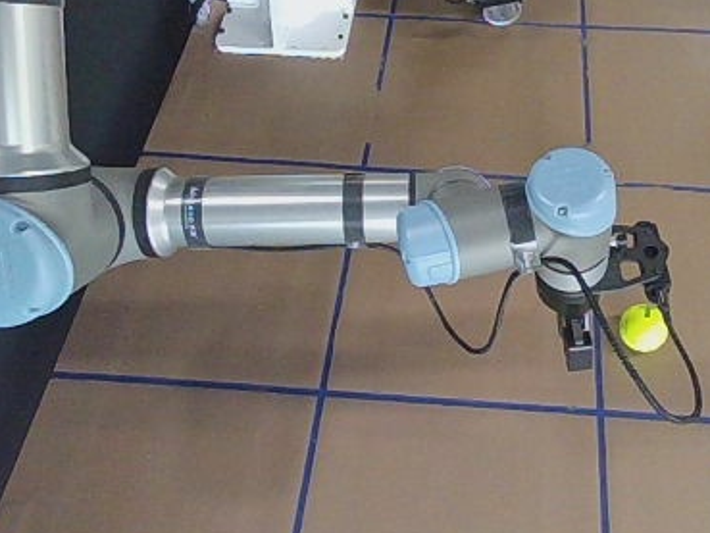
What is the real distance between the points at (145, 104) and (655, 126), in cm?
102.0
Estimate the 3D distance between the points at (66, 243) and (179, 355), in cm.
51.5
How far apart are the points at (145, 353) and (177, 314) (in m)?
0.07
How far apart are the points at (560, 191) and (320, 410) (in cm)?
58.8
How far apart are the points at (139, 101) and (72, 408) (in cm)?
66.9
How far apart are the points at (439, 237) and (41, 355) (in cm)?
89.8
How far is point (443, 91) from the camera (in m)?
1.35
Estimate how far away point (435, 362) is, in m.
1.05
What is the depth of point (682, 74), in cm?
139.1
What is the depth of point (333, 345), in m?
1.06
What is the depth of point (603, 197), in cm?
58.8
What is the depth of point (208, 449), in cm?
97.7
